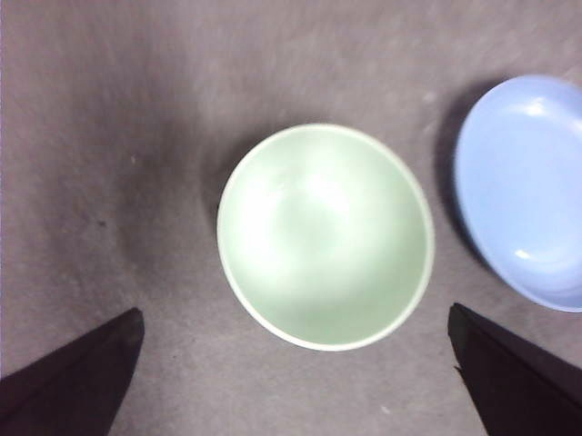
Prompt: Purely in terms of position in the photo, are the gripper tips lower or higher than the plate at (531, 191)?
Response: Lower

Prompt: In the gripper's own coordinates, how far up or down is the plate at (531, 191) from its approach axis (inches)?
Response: 1.2 inches down

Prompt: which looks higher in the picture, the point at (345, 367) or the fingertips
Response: The fingertips

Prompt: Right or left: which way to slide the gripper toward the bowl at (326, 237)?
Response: Right

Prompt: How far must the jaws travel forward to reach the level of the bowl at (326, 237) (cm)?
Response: 17.2 centimetres

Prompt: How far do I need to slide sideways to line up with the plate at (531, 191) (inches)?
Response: 7.8 inches to the right

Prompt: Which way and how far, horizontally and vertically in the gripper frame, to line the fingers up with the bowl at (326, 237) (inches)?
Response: 0.8 inches to the right, 1.9 inches down

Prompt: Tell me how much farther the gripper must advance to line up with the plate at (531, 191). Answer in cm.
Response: 23.4 centimetres

